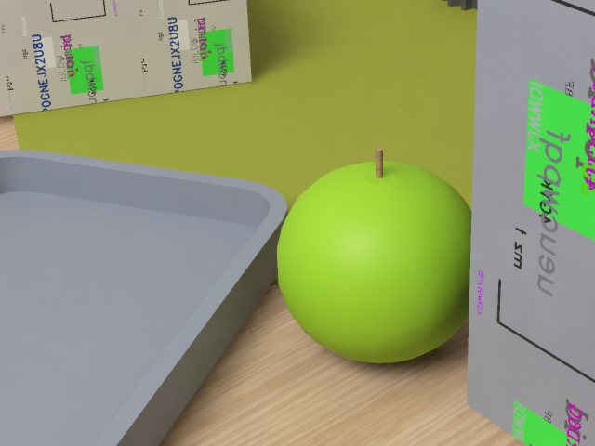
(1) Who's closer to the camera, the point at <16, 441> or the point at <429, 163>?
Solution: The point at <16, 441>.
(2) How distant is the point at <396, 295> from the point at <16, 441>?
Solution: 12.8 cm.
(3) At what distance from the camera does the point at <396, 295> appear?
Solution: 43.5 cm.
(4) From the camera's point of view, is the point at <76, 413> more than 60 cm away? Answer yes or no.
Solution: No.
